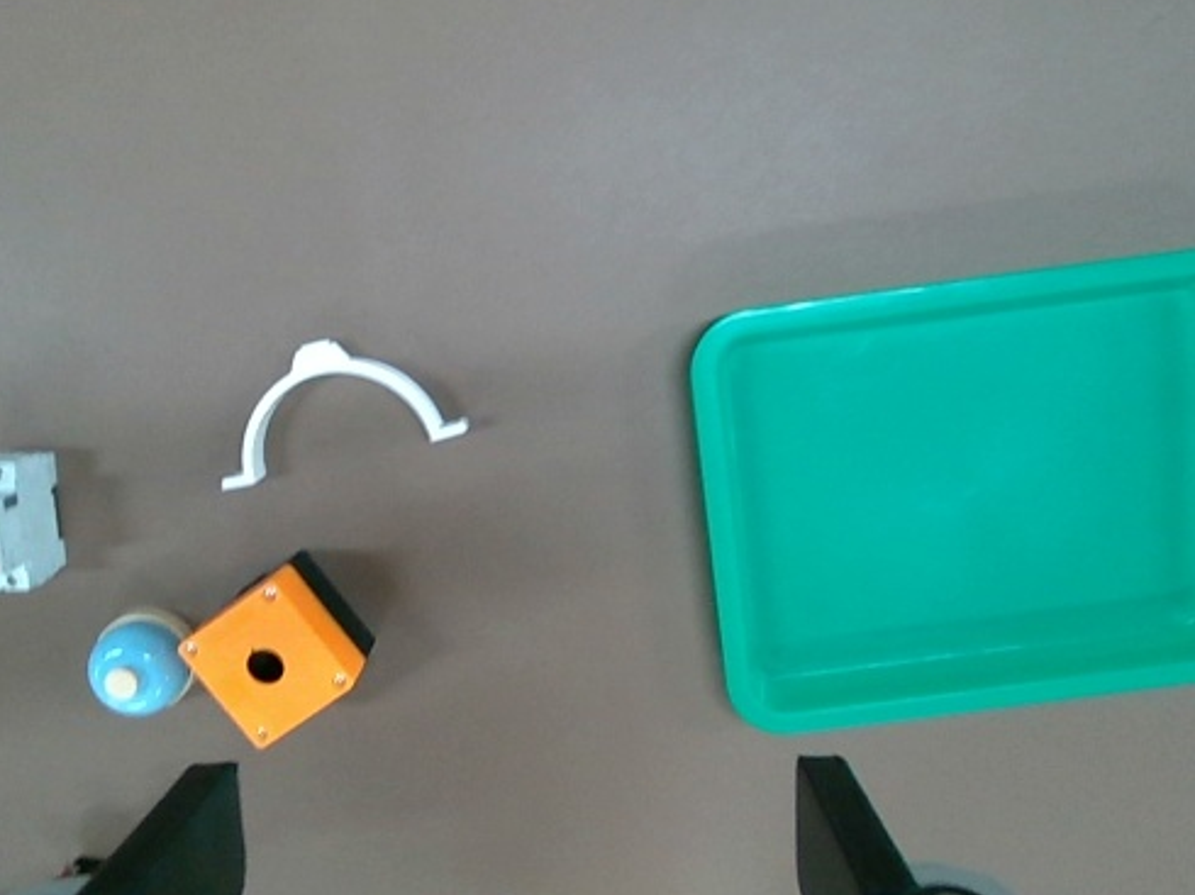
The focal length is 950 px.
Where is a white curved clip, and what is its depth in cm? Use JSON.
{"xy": [323, 357], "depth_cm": 55.4}
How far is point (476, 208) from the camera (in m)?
0.550
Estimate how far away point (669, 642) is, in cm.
60.1
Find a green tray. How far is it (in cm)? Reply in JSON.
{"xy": [991, 488], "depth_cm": 58.1}
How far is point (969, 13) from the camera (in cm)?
52.8
